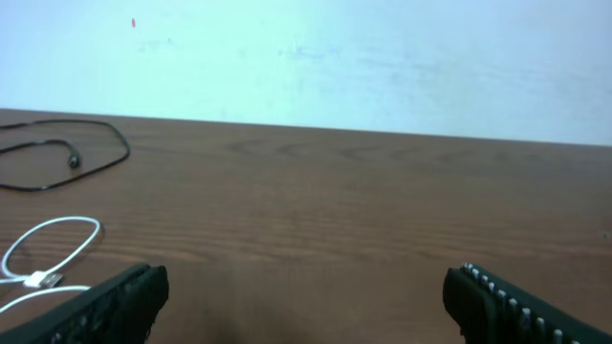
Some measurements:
Is it the spot at pixel <579, 153> or the spot at pixel <516, 246> that's closer to the camera?
Looks like the spot at pixel <516, 246>.
Estimate the true distance between the spot at pixel <567, 71> and the spot at pixel <132, 75>.
My estimate is 85.9 cm.
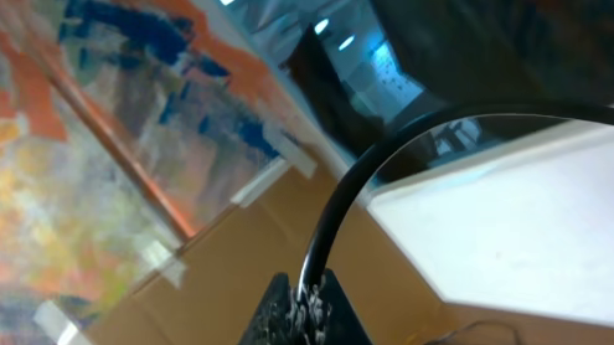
Is it the spot at pixel <422, 279> or the spot at pixel <70, 283> that's closer to the camera?
Looks like the spot at pixel <70, 283>.
Estimate the true distance between the spot at pixel <447, 294> and the spot at pixel <334, 101>.
My estimate is 63.3 cm.
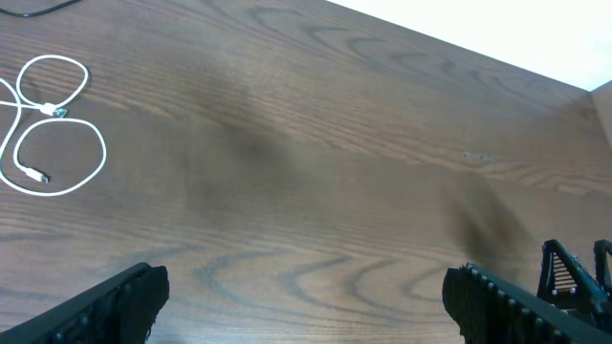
Is it the spot at pixel <531, 200> or the spot at pixel <577, 148> that's closer to the camera?
Looks like the spot at pixel <531, 200>.
Estimate the true distance between the spot at pixel <260, 328> and the spot at pixel <264, 249>.
My estimate is 9.9 cm.
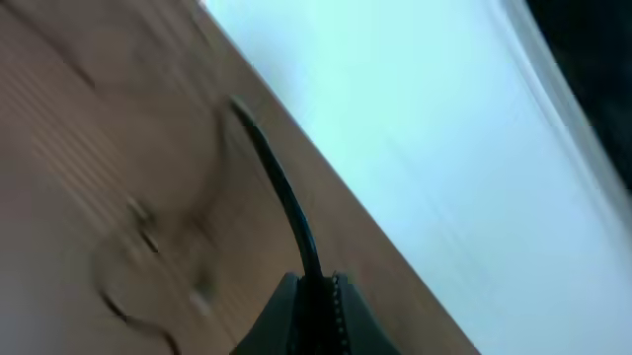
Is it the spot at pixel <445, 189> or the spot at pixel <461, 14> that's closer to the camera?
Looks like the spot at pixel <461, 14>.
Estimate the true distance between the spot at pixel <123, 212> and the spot at pixel <283, 230>.
My estimate is 23.7 cm.
